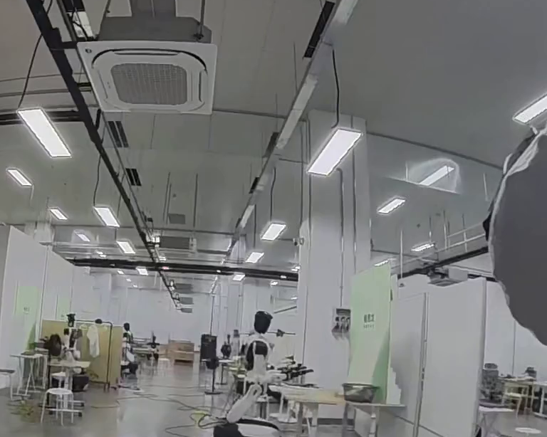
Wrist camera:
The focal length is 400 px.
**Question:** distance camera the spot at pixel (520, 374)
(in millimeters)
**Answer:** I'd estimate 8627 mm.

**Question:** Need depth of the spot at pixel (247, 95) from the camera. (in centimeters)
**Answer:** Its depth is about 667.8 cm.

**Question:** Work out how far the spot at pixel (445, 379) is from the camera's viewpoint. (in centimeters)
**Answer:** Somewhere near 297.9 cm.

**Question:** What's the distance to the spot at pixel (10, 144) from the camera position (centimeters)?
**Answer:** 669.7 cm, roughly.

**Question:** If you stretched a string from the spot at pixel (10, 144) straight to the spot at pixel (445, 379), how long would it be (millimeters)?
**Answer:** That's roughly 7907 mm.

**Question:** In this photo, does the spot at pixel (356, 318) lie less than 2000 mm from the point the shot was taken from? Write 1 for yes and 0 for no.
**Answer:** 0

